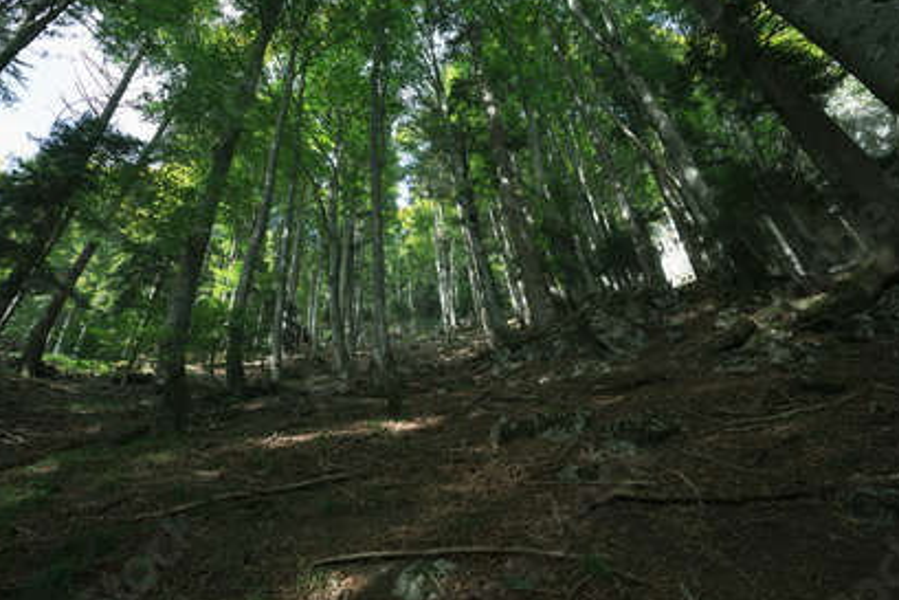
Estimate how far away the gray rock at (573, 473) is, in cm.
330.3
